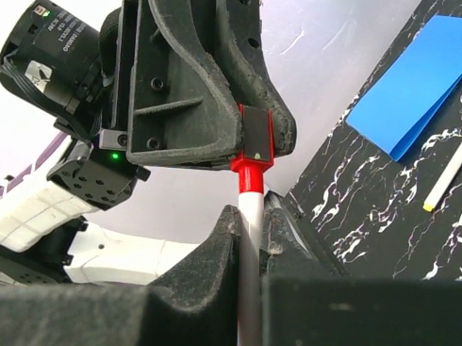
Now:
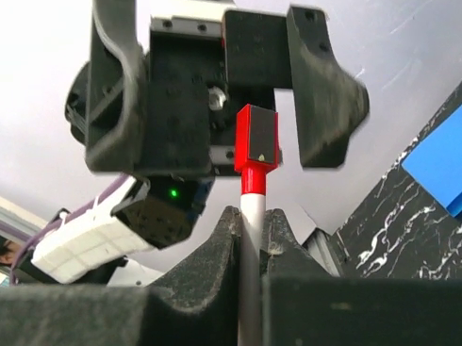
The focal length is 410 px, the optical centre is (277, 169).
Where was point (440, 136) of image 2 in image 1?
[379, 90]
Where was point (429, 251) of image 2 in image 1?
[377, 195]
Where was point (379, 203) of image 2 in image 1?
[327, 159]
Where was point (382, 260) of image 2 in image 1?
[334, 210]
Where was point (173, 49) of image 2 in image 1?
moved
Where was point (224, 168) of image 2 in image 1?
moved
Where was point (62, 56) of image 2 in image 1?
out of view
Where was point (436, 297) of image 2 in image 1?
on the gripper
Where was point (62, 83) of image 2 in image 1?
out of view
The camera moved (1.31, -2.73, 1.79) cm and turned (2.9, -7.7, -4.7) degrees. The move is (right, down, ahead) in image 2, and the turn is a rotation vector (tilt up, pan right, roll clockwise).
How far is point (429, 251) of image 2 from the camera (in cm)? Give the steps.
Same point in image 1: (377, 195)
Lens distortion: small
Corrected for the turn = (377, 195) rotated by (-2.9, 7.7, 4.7) degrees = (435, 228)
Disparity in y = 228 - 251 = -23 px
Pixels from centre = 228 - 169 = 59 px
Depth = (focal length * move down - pixels from centre * move ahead) / disparity = (410 * (-2.73) - 59 * 1.79) / (-23) = (-1119.3 - 105.61) / (-23) = -1224.91 / (-23) = 53.3 cm
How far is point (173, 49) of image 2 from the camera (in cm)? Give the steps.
Same point in image 1: it moved, so can't triangulate
Depth ~ 24.3 cm
